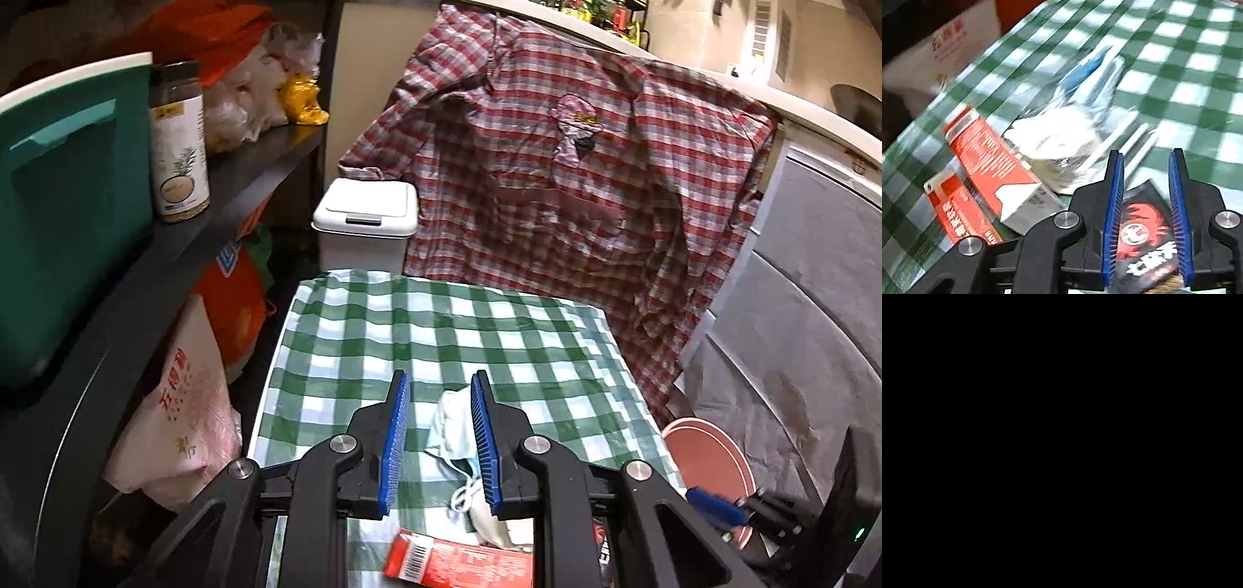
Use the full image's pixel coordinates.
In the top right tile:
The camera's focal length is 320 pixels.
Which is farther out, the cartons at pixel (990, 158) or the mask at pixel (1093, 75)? mask
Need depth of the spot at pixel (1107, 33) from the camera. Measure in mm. 400
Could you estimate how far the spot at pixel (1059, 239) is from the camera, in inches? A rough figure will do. 3
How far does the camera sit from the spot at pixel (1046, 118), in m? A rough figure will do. 0.25
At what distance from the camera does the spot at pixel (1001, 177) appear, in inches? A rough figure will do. 9
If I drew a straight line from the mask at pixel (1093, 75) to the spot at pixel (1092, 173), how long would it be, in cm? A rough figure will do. 9
